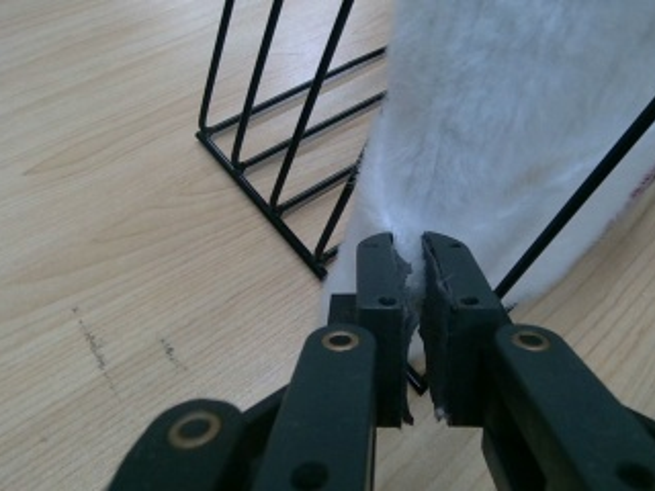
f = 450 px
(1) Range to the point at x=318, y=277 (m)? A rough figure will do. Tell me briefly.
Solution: The distance between the lens and the point at x=318, y=277 is 0.18 metres.
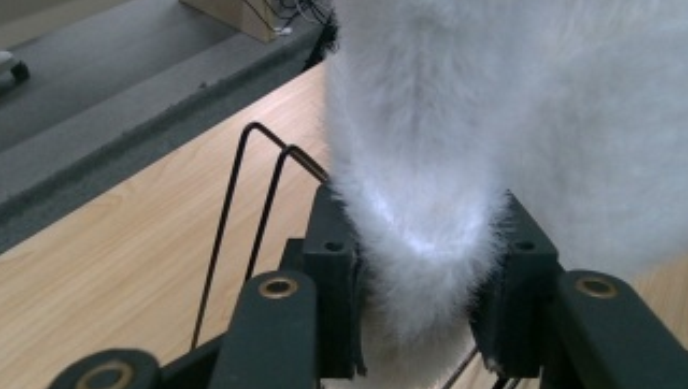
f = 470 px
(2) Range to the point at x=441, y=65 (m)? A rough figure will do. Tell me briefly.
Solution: The distance between the lens and the point at x=441, y=65 is 0.07 metres.
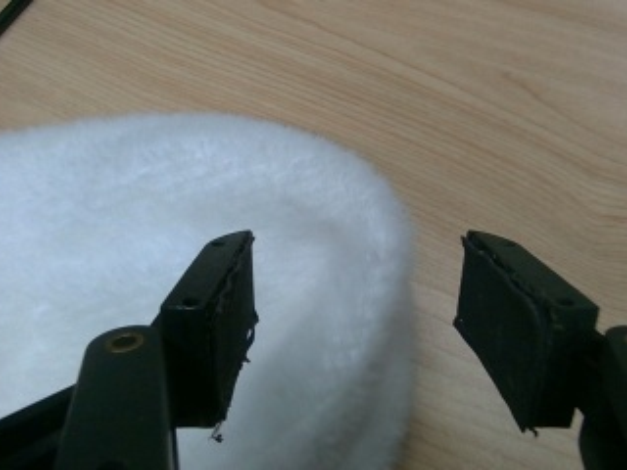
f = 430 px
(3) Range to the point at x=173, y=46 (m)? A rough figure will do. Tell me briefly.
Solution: The distance between the lens and the point at x=173, y=46 is 0.19 metres.
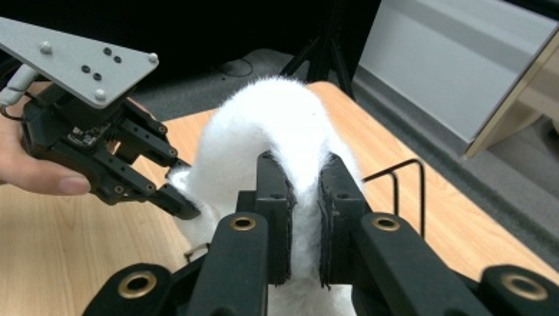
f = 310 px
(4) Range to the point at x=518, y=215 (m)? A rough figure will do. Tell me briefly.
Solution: The distance between the lens and the point at x=518, y=215 is 1.21 metres.
